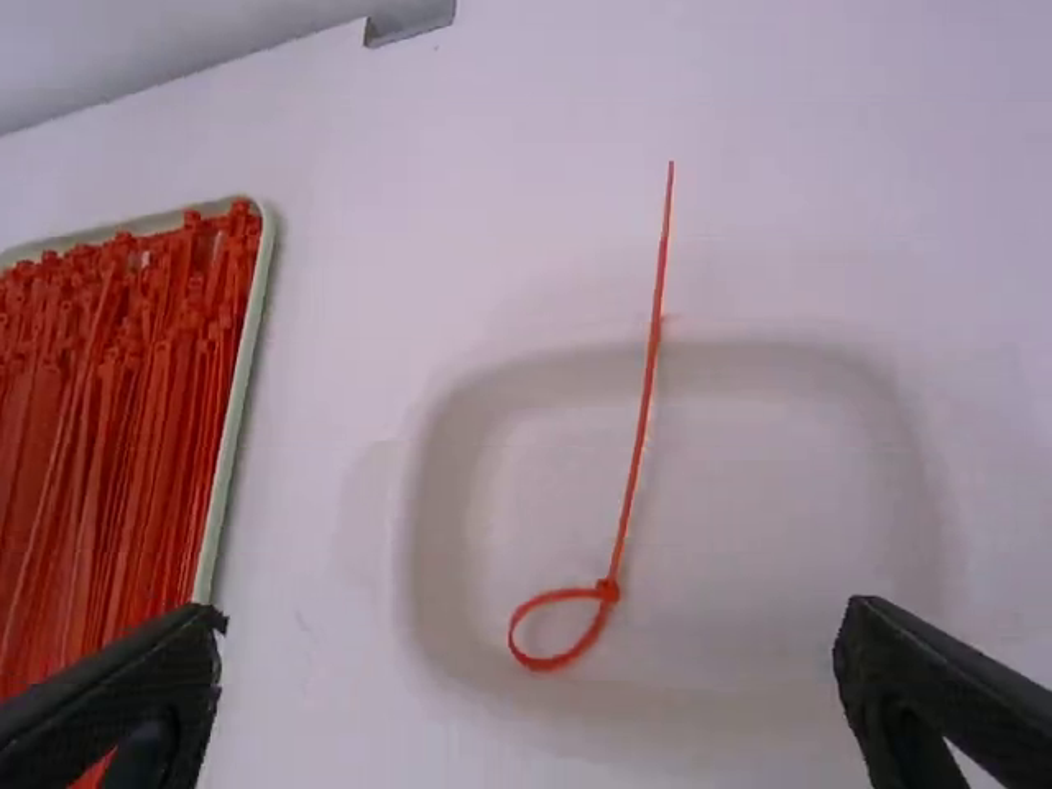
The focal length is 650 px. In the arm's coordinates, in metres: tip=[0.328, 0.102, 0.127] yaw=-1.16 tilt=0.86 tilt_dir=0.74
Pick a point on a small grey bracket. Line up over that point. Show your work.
Small grey bracket: pixel (388, 28)
Spot straight below the gripper: (686, 637)
Error right in the image ≈ -0.156 m
Error up in the image ≈ 0.368 m
Image right, in the arm's axes = (cos(yaw), sin(yaw)) = (cos(-1.16), sin(-1.16)) = (0.399, -0.917)
Image up, in the arm's axes = (-sin(yaw), cos(yaw)) = (0.917, 0.399)
Move = error right × image right + error up × image up = -0.156 × (0.399, -0.917) + 0.368 × (0.917, 0.399) = (0.275, 0.290) m
New position = tip + move = (0.328, 0.102) + (0.275, 0.290) = (0.603, 0.392) m
Distance to move = √(0.275² + 0.290²) = 0.400 m
Lined up before the move (within 0.02 m)? 0.400 ≥ 0.02, so no
